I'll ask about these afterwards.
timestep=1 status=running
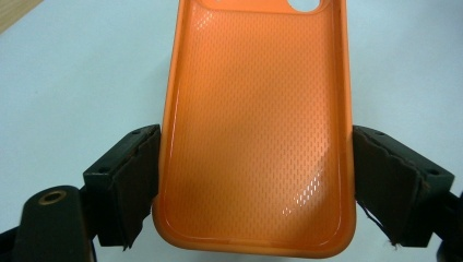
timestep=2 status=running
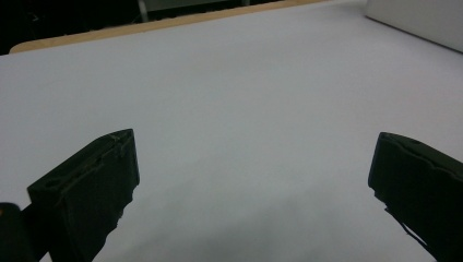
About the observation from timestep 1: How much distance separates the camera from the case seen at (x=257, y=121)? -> 9.3 centimeters
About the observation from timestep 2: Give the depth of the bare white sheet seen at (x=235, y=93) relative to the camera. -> 25.8 centimeters
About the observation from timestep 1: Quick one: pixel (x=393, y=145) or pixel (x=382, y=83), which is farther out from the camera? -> Pixel (x=382, y=83)
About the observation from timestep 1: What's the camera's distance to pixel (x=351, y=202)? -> 8.2 centimeters
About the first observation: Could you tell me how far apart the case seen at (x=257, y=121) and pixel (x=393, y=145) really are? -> 4.6 centimeters
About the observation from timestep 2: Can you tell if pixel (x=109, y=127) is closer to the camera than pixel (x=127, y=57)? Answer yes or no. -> Yes
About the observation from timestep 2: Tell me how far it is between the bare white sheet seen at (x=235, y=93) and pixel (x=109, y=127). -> 12.9 centimeters
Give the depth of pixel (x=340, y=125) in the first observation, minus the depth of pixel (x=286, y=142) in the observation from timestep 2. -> -11.7 centimeters
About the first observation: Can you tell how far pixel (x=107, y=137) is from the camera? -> 19.2 centimeters
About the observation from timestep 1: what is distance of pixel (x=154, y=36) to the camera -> 22.4 centimeters
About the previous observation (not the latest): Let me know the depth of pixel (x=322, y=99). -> 9.4 centimeters
